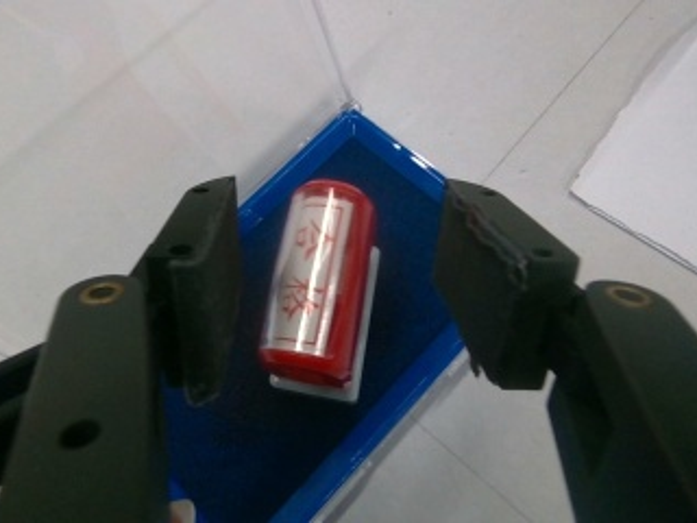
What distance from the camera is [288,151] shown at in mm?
182

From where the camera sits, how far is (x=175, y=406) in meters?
0.14

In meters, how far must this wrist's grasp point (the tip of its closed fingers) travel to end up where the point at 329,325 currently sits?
0.02

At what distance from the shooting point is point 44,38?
0.20 metres

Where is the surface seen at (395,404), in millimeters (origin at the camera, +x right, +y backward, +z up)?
(13, -135, -40)

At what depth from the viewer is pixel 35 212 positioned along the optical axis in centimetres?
17.3

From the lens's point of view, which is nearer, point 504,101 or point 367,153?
point 367,153

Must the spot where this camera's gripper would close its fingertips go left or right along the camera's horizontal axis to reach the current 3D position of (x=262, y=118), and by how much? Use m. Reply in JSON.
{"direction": "left", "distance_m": 0.030}

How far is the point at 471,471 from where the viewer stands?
0.14 metres

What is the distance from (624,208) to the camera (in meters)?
0.17

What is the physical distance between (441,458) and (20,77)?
0.753ft

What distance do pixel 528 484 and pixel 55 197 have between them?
7.60 inches

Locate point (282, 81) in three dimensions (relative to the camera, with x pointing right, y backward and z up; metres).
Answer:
(-0.028, -0.193, 0.074)

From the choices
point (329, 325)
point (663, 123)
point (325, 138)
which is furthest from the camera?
point (663, 123)

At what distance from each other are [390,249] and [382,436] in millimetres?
56

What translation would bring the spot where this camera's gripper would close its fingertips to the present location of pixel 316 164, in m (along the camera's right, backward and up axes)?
(-0.006, -0.054, 0.029)

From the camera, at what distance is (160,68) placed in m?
0.20

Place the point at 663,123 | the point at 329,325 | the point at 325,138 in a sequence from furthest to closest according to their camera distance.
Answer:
the point at 663,123 → the point at 325,138 → the point at 329,325

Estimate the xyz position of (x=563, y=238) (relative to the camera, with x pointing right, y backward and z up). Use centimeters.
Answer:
(7.3, -16.9, 0.8)

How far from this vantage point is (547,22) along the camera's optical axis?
201 mm

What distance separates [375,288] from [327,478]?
0.06 metres

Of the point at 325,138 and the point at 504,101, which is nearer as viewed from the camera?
the point at 325,138

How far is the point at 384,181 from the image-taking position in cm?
16.1

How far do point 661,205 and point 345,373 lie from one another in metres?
0.13

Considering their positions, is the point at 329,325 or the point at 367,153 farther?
the point at 367,153

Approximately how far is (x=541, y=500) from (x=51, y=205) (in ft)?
0.65

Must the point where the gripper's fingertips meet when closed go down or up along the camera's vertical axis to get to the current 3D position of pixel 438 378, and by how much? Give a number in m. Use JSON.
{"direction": "down", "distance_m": 0.038}
